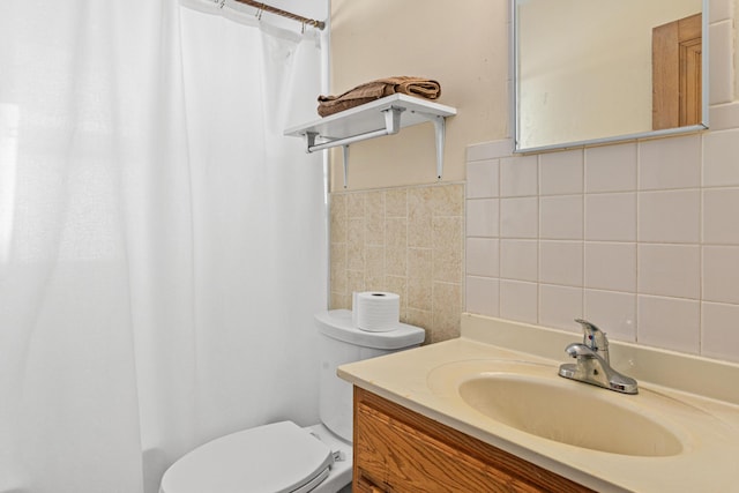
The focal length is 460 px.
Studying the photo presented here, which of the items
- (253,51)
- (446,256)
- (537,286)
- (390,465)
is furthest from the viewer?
(253,51)

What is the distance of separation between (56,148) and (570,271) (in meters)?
1.42

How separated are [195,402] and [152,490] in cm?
29

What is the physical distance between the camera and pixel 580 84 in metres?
1.06

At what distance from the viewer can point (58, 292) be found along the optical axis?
1301 mm

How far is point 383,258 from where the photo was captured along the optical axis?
1.60 meters

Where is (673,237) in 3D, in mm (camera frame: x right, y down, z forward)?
(612, -19, 926)

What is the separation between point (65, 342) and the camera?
1.31m

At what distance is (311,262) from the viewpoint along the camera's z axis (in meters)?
1.81

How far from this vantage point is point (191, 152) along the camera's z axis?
1552mm

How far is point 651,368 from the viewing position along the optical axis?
94cm

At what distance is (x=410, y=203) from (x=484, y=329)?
47 centimetres

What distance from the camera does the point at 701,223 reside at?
891mm

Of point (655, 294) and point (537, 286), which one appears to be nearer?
point (655, 294)

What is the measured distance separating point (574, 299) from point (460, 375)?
330 mm

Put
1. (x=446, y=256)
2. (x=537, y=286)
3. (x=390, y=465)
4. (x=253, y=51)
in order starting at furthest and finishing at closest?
1. (x=253, y=51)
2. (x=446, y=256)
3. (x=537, y=286)
4. (x=390, y=465)

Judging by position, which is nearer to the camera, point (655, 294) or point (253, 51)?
point (655, 294)

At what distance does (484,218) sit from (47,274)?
4.02 feet

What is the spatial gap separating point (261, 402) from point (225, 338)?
0.28 meters

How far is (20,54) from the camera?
4.12ft

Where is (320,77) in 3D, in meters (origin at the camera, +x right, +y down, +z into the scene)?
(-0.20, -0.68, 1.86)

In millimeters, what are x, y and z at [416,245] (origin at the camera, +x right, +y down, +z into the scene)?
(150, -4, 1477)

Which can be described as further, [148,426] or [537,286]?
[148,426]
